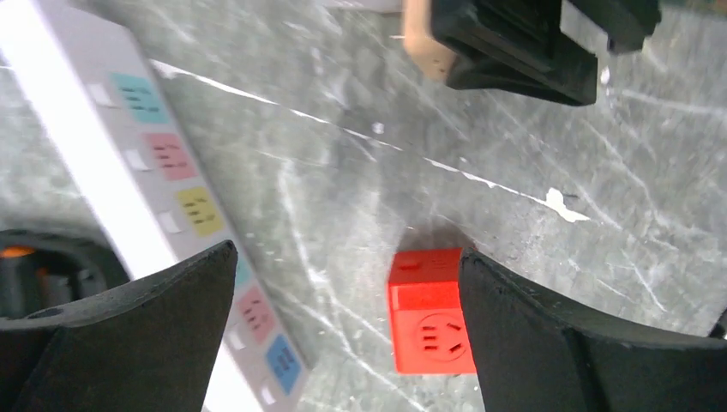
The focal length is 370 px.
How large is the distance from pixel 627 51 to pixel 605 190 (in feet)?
0.39

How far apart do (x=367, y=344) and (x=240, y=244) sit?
12.7cm

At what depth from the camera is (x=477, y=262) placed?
12.5 centimetres

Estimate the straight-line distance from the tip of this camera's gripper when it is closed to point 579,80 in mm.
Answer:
119

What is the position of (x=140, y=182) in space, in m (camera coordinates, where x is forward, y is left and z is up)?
(0.214, 0.129, 0.015)

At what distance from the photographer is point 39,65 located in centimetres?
20.0

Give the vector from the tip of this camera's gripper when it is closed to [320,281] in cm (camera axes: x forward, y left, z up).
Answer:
(13.7, 2.7, -3.9)

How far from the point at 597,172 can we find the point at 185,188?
0.27 metres

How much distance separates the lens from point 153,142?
0.24 metres

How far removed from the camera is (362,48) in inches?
9.64

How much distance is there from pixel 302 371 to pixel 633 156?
0.28 metres

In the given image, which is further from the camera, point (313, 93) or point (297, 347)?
point (297, 347)

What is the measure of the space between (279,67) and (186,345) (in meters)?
0.20

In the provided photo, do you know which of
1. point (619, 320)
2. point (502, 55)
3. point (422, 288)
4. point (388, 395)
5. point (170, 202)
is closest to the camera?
point (619, 320)

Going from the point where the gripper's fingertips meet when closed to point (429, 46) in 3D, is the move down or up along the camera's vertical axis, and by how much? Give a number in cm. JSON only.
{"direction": "up", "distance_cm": 9.6}

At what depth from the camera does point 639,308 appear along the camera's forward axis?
0.25m

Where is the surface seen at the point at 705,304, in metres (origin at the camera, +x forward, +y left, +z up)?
(0.241, -0.226, -0.063)

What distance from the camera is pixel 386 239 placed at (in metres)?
0.27

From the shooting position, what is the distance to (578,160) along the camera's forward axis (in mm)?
236

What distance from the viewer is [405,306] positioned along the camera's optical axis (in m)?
0.21

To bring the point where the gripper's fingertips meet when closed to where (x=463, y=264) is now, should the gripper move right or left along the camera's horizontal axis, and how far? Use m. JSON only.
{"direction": "right", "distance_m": 0.045}

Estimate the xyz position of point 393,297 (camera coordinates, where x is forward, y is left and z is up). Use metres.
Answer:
(0.214, -0.018, -0.051)

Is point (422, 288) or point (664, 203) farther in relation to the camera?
point (664, 203)

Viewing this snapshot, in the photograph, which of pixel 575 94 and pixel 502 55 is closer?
pixel 502 55

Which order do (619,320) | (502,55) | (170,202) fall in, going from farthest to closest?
(170,202)
(502,55)
(619,320)

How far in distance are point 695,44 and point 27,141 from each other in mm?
482

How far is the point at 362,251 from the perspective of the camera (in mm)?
275
